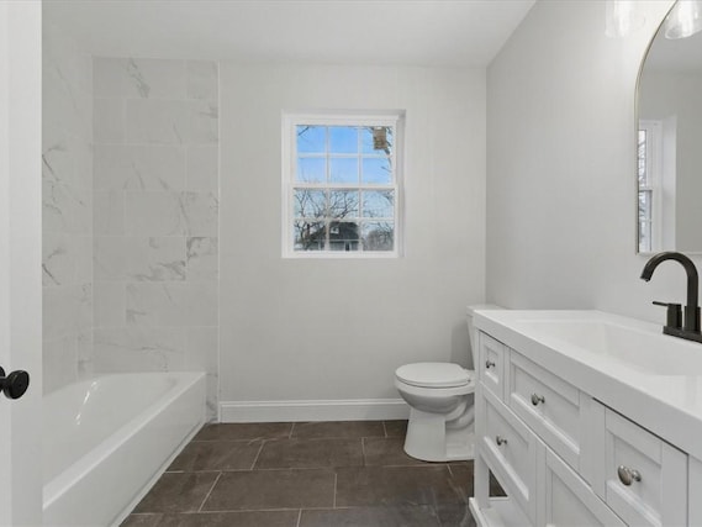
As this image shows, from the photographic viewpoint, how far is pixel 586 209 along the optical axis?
1.64m

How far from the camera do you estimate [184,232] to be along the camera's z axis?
2753 millimetres

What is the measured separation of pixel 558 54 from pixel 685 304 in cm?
130

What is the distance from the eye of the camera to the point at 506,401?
4.33 ft

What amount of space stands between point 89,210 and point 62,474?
1.82m

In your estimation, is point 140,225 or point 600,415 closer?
point 600,415

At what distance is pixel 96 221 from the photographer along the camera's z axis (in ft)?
9.01

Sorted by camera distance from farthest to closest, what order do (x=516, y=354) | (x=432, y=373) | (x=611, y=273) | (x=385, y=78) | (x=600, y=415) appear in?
(x=385, y=78) → (x=432, y=373) → (x=611, y=273) → (x=516, y=354) → (x=600, y=415)

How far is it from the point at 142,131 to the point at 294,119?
3.37 feet

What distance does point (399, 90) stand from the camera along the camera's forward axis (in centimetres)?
274

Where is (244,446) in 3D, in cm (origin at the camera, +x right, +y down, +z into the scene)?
(-64, 112, 242)

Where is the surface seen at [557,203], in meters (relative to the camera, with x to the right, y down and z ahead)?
(1.01, -0.30, 1.86)

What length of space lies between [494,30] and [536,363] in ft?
6.87

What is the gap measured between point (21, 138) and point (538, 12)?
7.57 ft

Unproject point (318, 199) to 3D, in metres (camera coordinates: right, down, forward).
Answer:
(-0.23, -0.47, 2.89)

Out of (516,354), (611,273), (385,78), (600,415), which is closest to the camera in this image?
(600,415)

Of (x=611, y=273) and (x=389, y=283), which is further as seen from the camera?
(x=389, y=283)

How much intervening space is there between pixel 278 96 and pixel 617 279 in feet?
7.67

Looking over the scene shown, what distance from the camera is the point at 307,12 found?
7.19 ft

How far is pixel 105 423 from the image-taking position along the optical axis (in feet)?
8.19

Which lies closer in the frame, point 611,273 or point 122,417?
point 611,273

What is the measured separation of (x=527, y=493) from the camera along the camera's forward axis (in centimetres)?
114

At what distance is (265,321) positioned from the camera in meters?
2.77
